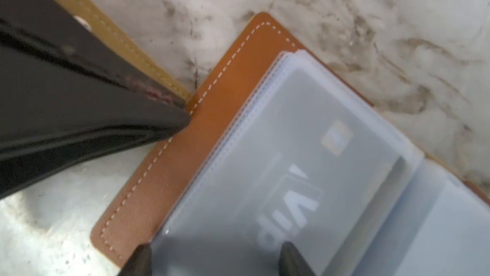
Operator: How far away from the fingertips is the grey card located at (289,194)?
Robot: 3 cm.
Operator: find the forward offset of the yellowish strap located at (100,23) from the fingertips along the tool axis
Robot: 5 cm.
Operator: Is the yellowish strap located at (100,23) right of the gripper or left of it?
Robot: Left.
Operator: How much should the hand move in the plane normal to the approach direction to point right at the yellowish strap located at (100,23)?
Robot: Left: 4 cm and up: 6 cm.
